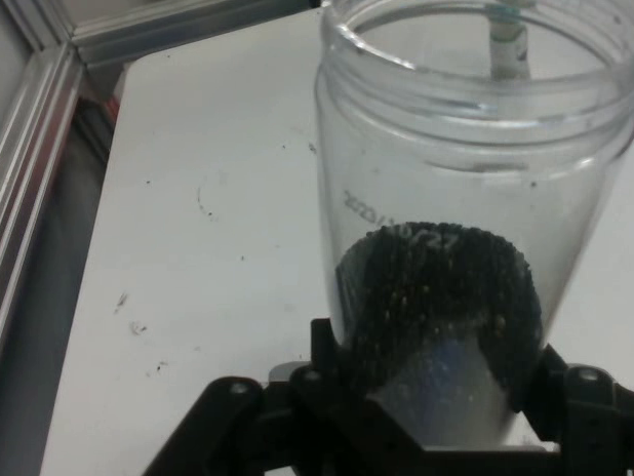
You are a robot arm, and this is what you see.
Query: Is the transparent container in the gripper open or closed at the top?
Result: Open at the top
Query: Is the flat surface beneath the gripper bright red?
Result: No, the flat surface is white.
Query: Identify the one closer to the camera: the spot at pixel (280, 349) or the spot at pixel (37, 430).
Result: the spot at pixel (280, 349)
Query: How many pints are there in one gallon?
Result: Eight pints
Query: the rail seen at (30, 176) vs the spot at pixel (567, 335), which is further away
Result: the rail seen at (30, 176)
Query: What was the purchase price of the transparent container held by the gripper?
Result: The purchase price cannot be determined from the photo.
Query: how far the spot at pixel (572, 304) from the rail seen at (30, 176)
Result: 65 centimeters
